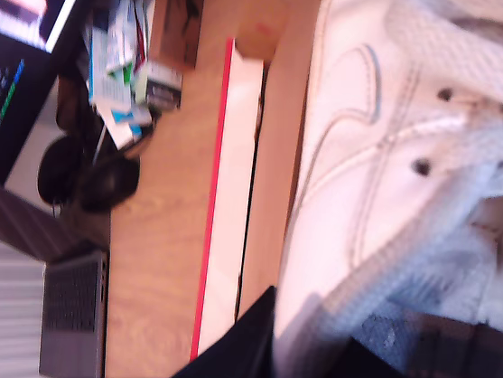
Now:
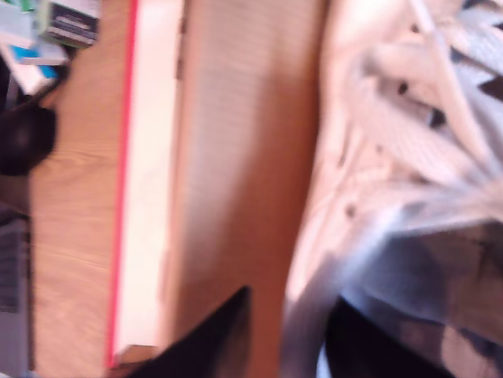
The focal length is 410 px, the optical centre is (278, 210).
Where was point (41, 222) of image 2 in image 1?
[119, 252]
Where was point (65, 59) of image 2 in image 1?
[151, 121]
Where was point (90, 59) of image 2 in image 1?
[172, 121]
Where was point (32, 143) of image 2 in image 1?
[120, 187]
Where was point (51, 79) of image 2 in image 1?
[136, 136]
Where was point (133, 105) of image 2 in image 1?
[220, 159]
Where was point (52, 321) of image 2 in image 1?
[126, 338]
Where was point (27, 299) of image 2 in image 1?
[103, 320]
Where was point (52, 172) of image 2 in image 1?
[133, 211]
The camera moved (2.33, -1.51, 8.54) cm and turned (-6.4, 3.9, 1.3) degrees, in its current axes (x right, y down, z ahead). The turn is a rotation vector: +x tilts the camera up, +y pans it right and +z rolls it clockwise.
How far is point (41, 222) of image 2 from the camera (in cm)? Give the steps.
In image 1: (119, 252)
Lens distortion: small
Corrected for the turn = (119, 252) rotated by (6.4, -3.9, -1.3) degrees = (87, 211)
Disparity in x = 87 − 41 = 46 px
Pixels from centre = 87 − 278 = -191 px
Depth = (focal length × move right − pixels from centre × move ahead) ÷ disparity = (410 × 2.33 − (-191) × 8.54) ÷ 46 = (955.3 − (-1631.14)) ÷ 46 = 2586.44 ÷ 46 = 56.2 cm
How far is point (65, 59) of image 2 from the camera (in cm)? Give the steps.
In image 1: (151, 121)
Lens distortion: small
Corrected for the turn = (151, 121) rotated by (6.4, -3.9, -1.3) degrees = (112, 72)
Disparity in x = 112 − 65 = 47 px
Pixels from centre = 112 − 278 = -166 px
Depth = (focal length × move right − pixels from centre × move ahead) ÷ disparity = (410 × 2.33 − (-166) × 8.54) ÷ 47 = (955.3 − (-1417.64)) ÷ 47 = 2372.94 ÷ 47 = 50.5 cm
